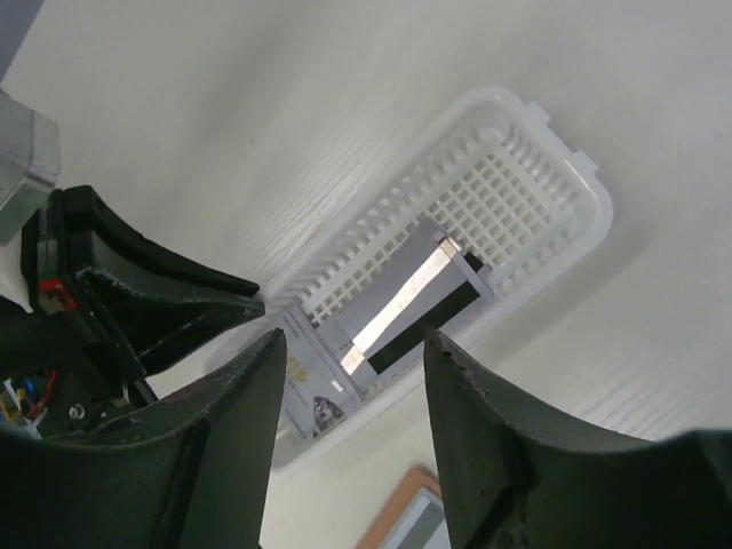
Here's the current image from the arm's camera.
- I want to know how far the point at (303,162) is from the camera.
- It's roughly 32.7 cm from the lens.
- I want to know how far the point at (691,303) is from the camera.
- It's roughly 23.9 cm from the lens.
- I want to know how far the point at (300,504) is from the camera.
- It's roughly 33.0 cm from the lens.
- I want to know how far the point at (647,243) is from the camera.
- It's roughly 24.7 cm from the lens.
- I want to know how far the point at (581,410) is from the camera.
- It's roughly 26.0 cm from the lens.
- I want to know how far the point at (474,39) is from the camera.
- It's roughly 28.0 cm from the lens.
- Checking: how far is the point at (294,104) from my camera right now?
- 32.9 cm from the camera.
- What's the length of the vector from the point at (300,504) to the point at (474,39)?
- Roughly 34.3 cm in a straight line.
